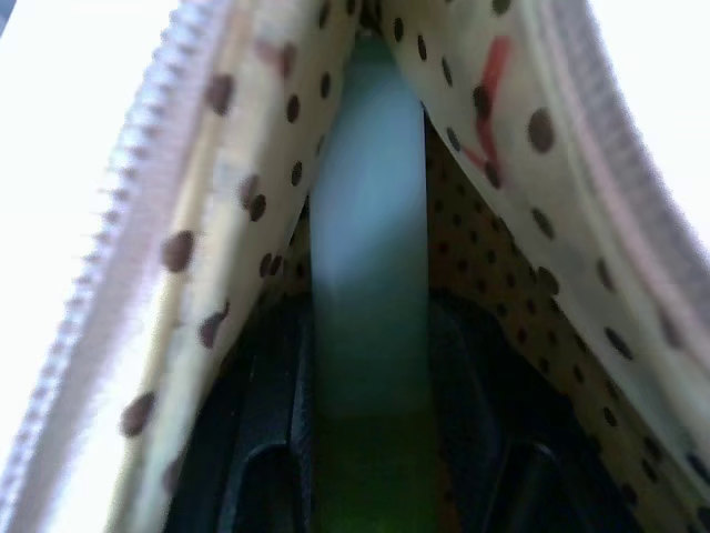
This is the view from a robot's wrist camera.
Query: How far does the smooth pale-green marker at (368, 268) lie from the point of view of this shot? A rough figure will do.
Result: Maybe 0.08 m.
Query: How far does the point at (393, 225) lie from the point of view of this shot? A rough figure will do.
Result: Maybe 0.08 m.
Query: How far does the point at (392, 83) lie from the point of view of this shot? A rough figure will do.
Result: Maybe 0.08 m.
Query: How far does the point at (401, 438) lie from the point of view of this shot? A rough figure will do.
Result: Maybe 0.09 m.
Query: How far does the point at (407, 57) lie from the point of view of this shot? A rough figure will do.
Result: Maybe 0.07 m.
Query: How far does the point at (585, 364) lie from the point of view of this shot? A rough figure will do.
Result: Maybe 0.07 m.
